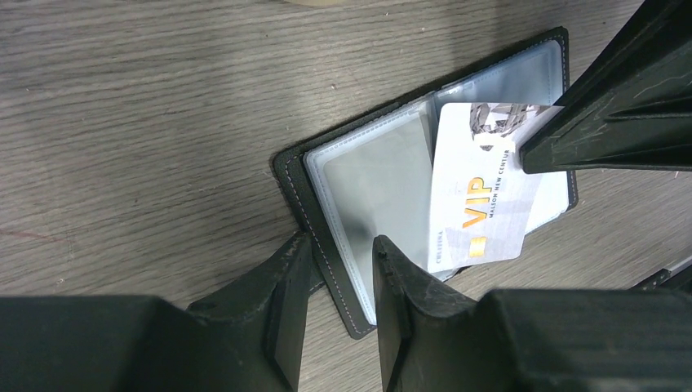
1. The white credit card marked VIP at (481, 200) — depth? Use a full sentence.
In this image, the depth of the white credit card marked VIP at (481, 200) is roughly 17.1 cm.
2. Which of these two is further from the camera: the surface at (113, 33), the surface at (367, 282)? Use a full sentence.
Comparing the surface at (113, 33) with the surface at (367, 282), the object at greater depth is the surface at (367, 282).
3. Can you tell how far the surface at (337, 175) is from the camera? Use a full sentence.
From where the picture was taken, the surface at (337, 175) is about 14.1 cm away.
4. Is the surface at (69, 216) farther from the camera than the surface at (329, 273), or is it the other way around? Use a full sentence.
Of the surface at (69, 216) and the surface at (329, 273), the more remote from the camera is the surface at (329, 273).
